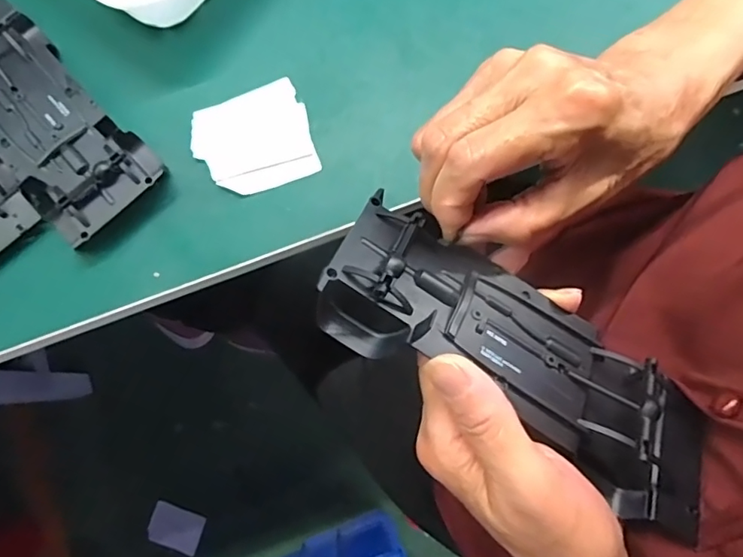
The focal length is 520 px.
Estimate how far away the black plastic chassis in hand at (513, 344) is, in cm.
24.0
